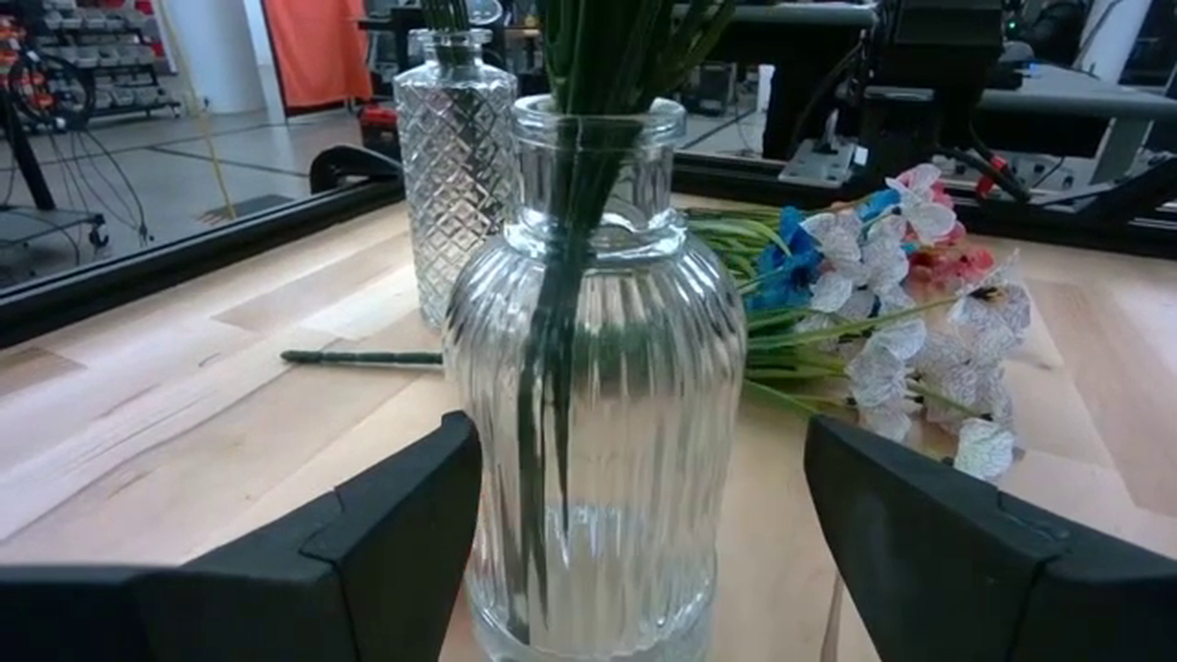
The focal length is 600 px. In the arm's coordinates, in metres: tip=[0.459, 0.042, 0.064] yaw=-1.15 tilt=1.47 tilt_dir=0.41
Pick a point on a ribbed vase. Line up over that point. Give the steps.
Ribbed vase: at (589, 368)
Where the gripper would land: below the image
Gap right in the image ≈ -0.011 m
Gap up in the image ≈ -0.016 m (measured in the arm's xy plane; from this camera angle, the point appears above the landing spot)
Image right, in the arm's axes = (cos(yaw), sin(yaw)) = (cos(-1.15), sin(-1.15)) = (0.408, -0.913)
Image up, in the arm's axes = (-sin(yaw), cos(yaw)) = (0.913, 0.408)
Move = gap right × image right + gap up × image up = -0.011 × (0.408, -0.913) + (-0.016) × (0.913, 0.408) = (-0.019, 0.004) m
New position = tip + move = (0.459, 0.042) + (-0.019, 0.004) = (0.440, 0.046) m
Distance to move = √((-0.019)² + 0.004²) = 0.019 m
Lined up to begin with (within 0.02 m)? 0.019 < 0.02, so yes
